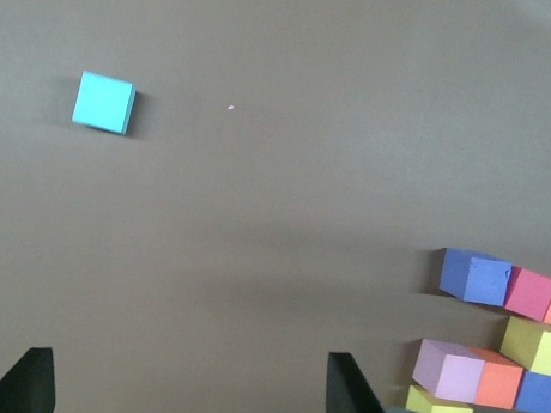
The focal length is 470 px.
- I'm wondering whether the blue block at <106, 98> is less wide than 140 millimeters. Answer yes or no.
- Yes
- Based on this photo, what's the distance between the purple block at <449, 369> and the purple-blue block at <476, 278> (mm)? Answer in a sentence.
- The direct distance between the purple block at <449, 369> and the purple-blue block at <476, 278> works out to 131 millimeters.
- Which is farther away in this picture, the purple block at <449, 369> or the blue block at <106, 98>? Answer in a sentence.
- Comparing the blue block at <106, 98> and the purple block at <449, 369>, the more distant object is the purple block.
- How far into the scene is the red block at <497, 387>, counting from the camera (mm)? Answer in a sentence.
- The distance between the lens and the red block at <497, 387> is 641 millimeters.
